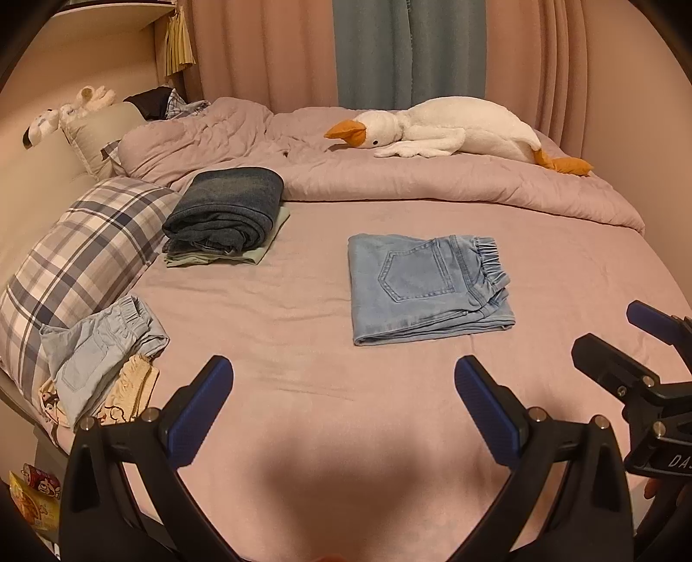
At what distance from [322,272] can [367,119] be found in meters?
0.564

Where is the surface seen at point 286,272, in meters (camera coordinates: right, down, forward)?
(-0.098, -0.018, 0.430)

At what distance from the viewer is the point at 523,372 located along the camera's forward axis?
266 millimetres

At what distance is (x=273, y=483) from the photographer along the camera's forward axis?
201mm

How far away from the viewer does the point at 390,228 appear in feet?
1.660

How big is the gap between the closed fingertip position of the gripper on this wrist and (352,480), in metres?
0.171

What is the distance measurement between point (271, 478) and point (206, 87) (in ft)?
5.278

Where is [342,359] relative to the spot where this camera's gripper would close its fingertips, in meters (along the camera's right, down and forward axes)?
(-0.004, 0.056, 0.177)

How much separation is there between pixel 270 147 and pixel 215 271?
1.565ft

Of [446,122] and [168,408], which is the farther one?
[446,122]

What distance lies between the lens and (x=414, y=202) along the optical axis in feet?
1.890

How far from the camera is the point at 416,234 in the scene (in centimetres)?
48.7

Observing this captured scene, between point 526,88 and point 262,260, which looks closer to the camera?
point 262,260

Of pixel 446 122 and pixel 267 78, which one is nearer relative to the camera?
pixel 446 122

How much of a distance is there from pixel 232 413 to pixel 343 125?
28.98 inches

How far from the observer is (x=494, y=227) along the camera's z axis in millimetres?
491

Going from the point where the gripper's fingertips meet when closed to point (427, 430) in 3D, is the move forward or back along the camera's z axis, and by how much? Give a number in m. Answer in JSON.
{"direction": "forward", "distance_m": 0.105}

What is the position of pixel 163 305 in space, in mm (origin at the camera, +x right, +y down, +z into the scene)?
(-320, 39, 387)

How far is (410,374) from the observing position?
28.6 cm

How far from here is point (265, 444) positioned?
0.233 m

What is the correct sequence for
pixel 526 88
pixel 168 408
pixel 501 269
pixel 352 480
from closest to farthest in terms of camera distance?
pixel 168 408 < pixel 352 480 < pixel 501 269 < pixel 526 88

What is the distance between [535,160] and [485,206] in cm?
35.7

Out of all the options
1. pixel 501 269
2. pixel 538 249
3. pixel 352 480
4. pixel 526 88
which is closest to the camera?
pixel 352 480

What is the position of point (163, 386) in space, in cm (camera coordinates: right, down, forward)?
(-24.9, 14.1, 28.0)

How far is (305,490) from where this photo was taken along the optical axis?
19.8cm

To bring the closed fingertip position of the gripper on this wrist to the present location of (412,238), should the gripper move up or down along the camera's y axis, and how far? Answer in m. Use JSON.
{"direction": "up", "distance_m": 0.111}

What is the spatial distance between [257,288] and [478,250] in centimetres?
33.9
